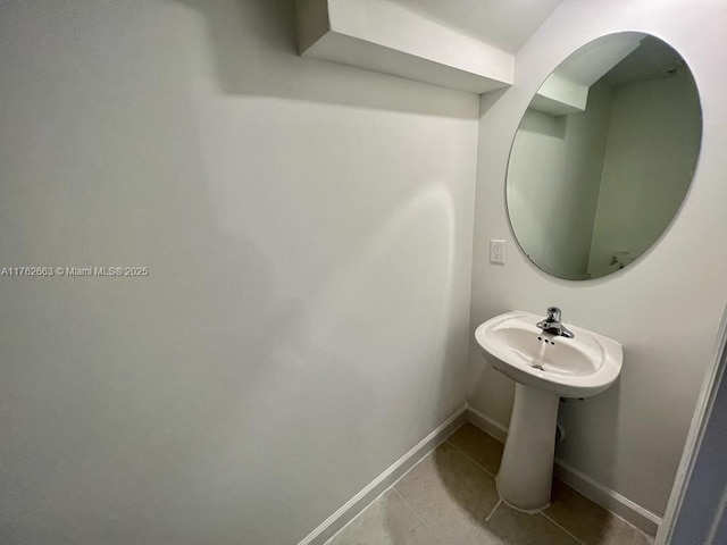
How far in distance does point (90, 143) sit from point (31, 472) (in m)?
0.73

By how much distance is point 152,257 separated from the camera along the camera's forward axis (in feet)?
2.10

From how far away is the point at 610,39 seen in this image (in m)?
0.93

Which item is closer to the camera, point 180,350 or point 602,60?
point 180,350

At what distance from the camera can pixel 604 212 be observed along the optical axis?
3.40 feet

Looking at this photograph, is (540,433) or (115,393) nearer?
(115,393)

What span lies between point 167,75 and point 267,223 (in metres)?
0.39

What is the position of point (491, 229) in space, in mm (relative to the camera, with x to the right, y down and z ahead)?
(656, -219, 1344)

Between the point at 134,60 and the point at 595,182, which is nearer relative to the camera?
the point at 134,60

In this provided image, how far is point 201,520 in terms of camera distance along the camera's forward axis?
80cm

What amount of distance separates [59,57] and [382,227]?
0.89m

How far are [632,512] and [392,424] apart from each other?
3.43 ft

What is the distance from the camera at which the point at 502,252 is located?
1318 mm

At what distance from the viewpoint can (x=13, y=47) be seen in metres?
0.48

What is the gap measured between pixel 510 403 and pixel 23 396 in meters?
1.85

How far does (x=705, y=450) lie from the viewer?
36cm

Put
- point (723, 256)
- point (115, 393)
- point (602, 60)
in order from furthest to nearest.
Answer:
point (602, 60) > point (723, 256) > point (115, 393)

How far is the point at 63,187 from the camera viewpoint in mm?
539

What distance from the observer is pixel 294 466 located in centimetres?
97

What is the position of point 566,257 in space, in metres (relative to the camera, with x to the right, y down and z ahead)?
(0.88, -0.07, 1.14)

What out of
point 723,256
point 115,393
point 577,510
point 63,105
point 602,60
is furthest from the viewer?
point 577,510

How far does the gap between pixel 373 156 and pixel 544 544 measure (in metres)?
1.68

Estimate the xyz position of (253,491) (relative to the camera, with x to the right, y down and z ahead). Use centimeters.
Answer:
(-37, 74, 89)
